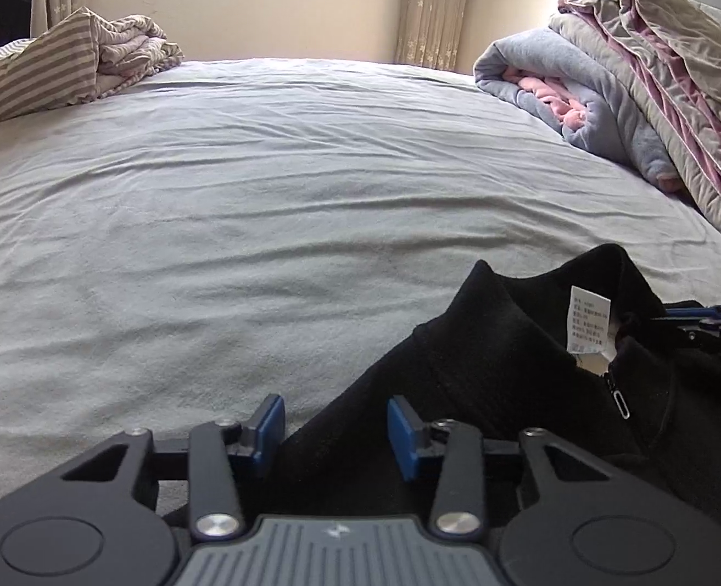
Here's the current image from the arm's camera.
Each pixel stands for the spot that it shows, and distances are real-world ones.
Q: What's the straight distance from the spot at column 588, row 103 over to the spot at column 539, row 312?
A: The segment joining the spot at column 588, row 103 and the spot at column 539, row 312 has a length of 68.2 centimetres.
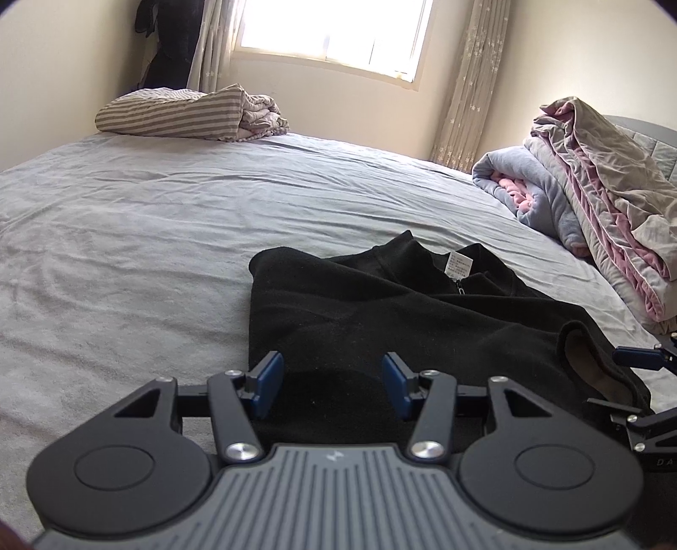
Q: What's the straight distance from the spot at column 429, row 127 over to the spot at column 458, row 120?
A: The segment joining the spot at column 429, row 127 and the spot at column 458, row 120 has a length of 24.0 centimetres.
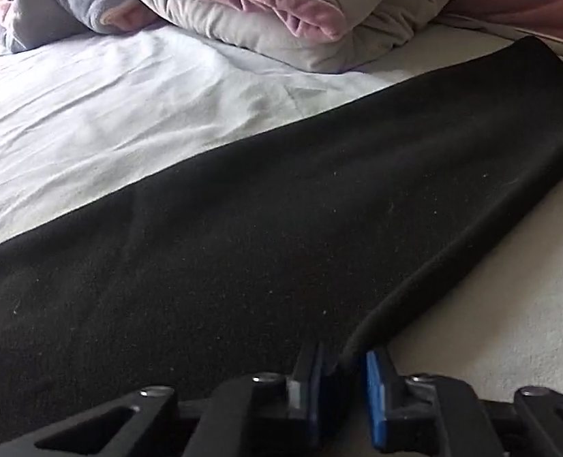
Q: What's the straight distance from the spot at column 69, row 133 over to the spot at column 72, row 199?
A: The segment joining the spot at column 69, row 133 and the spot at column 72, row 199 has a length of 9.9 centimetres.
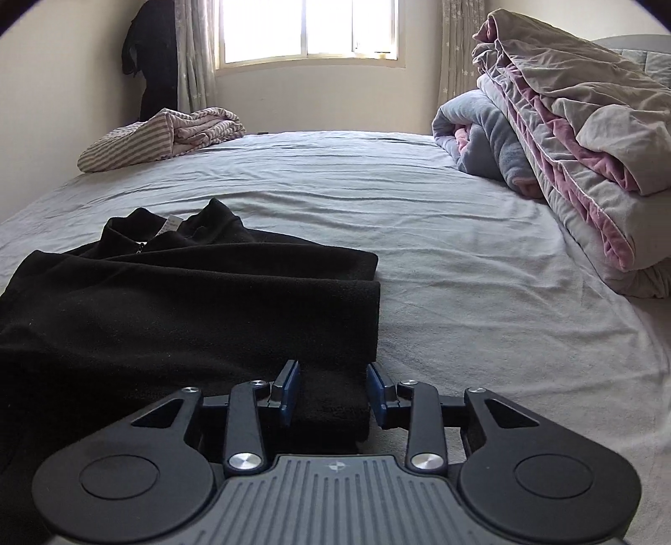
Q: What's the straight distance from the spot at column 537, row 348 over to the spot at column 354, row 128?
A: The segment joining the spot at column 537, row 348 and the spot at column 354, row 128 has a length of 221.7 centimetres.
